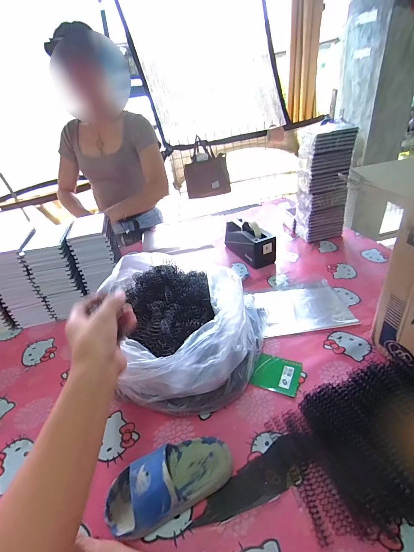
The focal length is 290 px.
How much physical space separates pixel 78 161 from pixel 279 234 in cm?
87.1

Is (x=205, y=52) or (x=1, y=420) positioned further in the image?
(x=205, y=52)

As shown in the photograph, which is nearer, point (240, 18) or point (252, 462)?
point (252, 462)

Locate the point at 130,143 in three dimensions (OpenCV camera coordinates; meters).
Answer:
(-0.294, -0.513, 1.106)

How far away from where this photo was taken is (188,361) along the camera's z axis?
0.432 metres

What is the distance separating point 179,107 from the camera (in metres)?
1.688

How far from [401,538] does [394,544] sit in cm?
1.4

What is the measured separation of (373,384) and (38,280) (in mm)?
725

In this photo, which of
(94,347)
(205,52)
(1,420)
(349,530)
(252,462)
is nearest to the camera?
(94,347)

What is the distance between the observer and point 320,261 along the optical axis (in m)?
0.875

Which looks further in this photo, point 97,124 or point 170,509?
point 97,124

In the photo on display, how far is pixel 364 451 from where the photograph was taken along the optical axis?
0.381 meters

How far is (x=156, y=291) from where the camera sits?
57.1 cm

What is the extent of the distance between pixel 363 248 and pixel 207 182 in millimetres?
1088

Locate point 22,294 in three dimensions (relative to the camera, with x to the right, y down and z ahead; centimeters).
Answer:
(-45.7, 4.6, 70.8)

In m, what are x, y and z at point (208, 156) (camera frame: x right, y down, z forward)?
(0.010, -0.732, 1.749)

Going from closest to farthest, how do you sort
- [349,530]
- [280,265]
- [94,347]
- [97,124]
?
[94,347] < [349,530] < [280,265] < [97,124]

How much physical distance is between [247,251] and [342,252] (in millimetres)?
312

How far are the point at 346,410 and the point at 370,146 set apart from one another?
2110 millimetres

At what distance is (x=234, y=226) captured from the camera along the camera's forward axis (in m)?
0.956

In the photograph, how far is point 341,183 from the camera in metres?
0.884

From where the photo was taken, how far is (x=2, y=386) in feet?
1.948

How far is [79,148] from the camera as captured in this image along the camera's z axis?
116.2 centimetres
